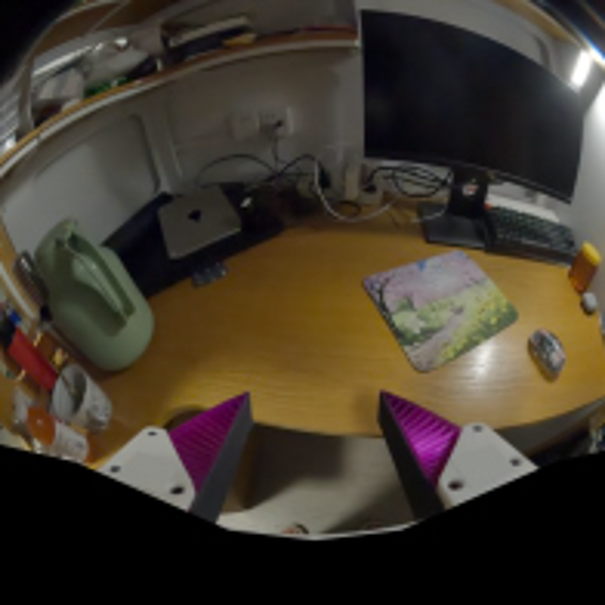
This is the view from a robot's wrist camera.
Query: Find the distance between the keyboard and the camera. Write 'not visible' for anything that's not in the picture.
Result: 49.0 cm
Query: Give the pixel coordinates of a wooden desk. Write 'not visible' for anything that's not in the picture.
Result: (x=279, y=307)
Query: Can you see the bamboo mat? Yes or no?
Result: no
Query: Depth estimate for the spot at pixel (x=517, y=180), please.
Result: 39.8 cm
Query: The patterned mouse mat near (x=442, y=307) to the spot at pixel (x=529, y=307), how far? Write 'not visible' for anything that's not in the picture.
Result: 22.0 cm
